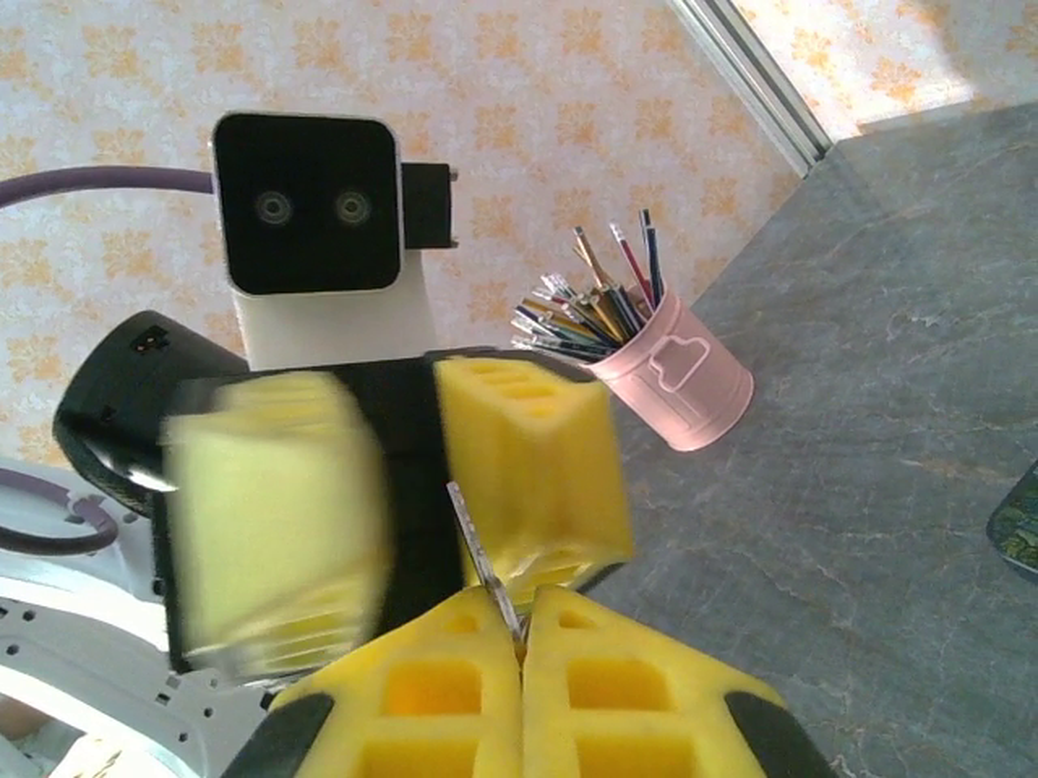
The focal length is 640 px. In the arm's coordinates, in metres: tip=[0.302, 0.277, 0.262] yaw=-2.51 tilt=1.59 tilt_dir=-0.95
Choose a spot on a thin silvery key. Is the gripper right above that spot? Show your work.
Thin silvery key: pixel (495, 592)
Where the gripper would land: (528, 622)
Error right in the picture ≈ 0.002 m
Error up in the picture ≈ -0.002 m
Picture right, in the arm's axes = (cos(yaw), sin(yaw)) = (cos(-2.51), sin(-2.51)) = (-0.807, -0.590)
Picture up, in the arm's axes = (-sin(yaw), cos(yaw)) = (0.590, -0.807)
Move = error right × picture right + error up × picture up = 0.002 × (-0.807, -0.590) + (-0.002) × (0.590, -0.807) = (-0.003, 0.000) m
Goal = tip + move = (0.302, 0.277) + (-0.003, 0.000) = (0.299, 0.277) m
Length of the move = √((-0.003)² + 0.000²) = 0.003 m
Lined up (within 0.02 m)? 0.003 < 0.02, so yes
